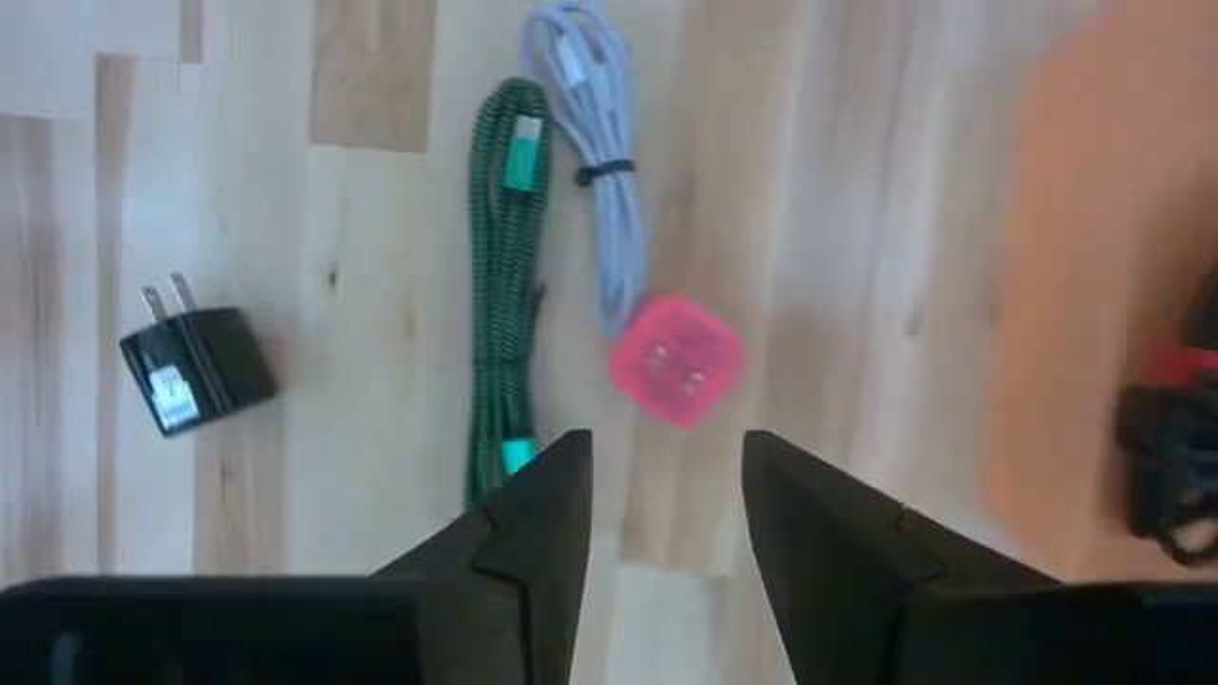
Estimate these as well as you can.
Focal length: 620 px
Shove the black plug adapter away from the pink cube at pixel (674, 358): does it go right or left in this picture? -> left
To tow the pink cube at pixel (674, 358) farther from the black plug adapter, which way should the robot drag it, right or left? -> right
